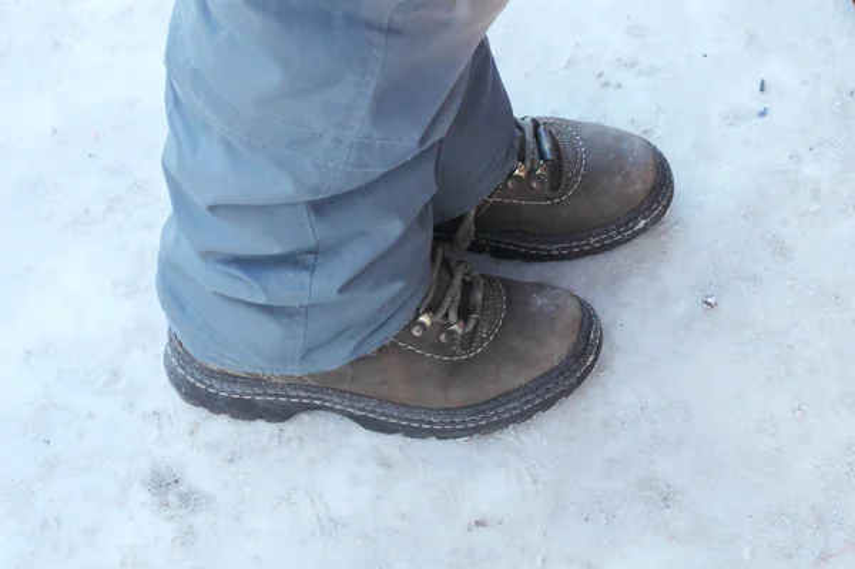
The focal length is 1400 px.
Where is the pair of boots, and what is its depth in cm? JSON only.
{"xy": [478, 314], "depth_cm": 97.3}
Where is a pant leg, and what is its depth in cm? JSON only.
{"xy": [476, 141], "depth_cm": 95.1}
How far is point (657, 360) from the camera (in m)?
1.00
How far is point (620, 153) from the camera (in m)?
1.04
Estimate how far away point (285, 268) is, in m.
0.84
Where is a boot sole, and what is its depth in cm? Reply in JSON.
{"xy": [382, 412], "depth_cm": 97.5}
